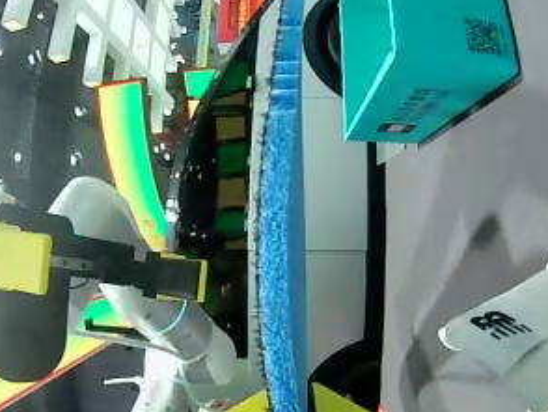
| the spot at pixel (384, 123) camera distance | 0.57 meters |
| lens-to-spot at pixel (308, 131) distance | 2.69 meters |
| viewer distance to the spot at pixel (140, 12) | 6.96 meters |
| the spot at pixel (360, 392) z distance from camera | 2.44 meters |
| closer to viewer the spot at pixel (433, 401) vs the spot at pixel (338, 123) | the spot at pixel (433, 401) |
| camera-to-spot at pixel (360, 88) distance | 0.69 meters |
